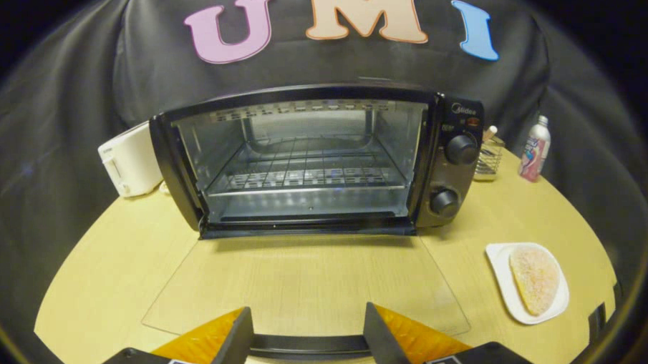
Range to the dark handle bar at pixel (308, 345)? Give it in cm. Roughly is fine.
14 cm or so.
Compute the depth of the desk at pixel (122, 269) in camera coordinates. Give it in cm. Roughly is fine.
About 25 cm from the camera.
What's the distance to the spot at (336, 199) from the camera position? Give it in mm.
It's about 308 mm away.
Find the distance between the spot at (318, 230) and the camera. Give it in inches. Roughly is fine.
11 in or so.
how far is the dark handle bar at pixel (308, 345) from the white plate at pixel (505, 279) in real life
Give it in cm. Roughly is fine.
Just about 26 cm.
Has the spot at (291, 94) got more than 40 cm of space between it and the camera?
No
